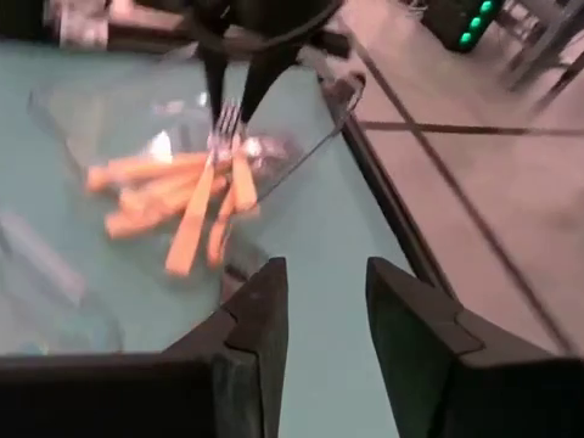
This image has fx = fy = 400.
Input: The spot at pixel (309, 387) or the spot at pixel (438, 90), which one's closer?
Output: the spot at pixel (309, 387)
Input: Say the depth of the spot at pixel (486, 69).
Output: 3.14 m
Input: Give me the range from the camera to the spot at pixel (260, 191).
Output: 0.41 m
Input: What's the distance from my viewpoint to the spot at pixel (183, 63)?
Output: 0.52 m
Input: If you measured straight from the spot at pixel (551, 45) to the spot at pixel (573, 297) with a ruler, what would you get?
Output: 2.23 m
